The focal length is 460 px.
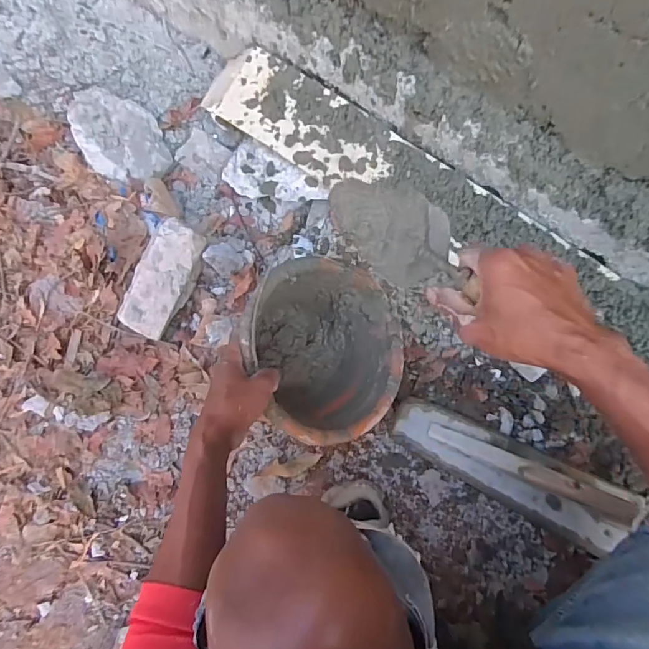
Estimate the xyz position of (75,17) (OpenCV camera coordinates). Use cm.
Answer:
(-55.8, -68.5, 106.1)

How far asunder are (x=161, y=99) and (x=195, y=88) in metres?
0.08

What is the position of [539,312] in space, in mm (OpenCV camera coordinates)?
(173, -9, 375)

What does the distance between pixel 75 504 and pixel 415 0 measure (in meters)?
0.90

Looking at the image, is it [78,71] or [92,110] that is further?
[78,71]

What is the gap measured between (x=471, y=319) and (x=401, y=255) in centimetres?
10.9

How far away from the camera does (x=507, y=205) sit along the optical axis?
0.75 m

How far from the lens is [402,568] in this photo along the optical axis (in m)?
0.37

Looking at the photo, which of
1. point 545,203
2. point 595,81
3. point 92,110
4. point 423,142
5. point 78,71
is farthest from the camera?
point 78,71

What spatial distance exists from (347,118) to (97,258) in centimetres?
52.8

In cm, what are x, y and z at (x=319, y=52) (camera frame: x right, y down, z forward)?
(-0.8, -43.1, 75.8)

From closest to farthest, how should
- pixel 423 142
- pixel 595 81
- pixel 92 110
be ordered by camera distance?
pixel 595 81 → pixel 423 142 → pixel 92 110

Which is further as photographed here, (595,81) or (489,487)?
(489,487)

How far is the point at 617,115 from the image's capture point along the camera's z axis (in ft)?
1.86

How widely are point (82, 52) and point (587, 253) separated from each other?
1116 mm

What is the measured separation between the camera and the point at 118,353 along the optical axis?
0.83 meters

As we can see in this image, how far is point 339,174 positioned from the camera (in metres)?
0.81

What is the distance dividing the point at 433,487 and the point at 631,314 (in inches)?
16.45

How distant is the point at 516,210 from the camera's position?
74.8cm

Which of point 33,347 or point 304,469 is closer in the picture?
point 304,469

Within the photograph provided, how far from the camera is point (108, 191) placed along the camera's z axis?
36.35 inches

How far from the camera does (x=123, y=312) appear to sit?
0.82m

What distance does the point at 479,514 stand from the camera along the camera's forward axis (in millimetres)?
713
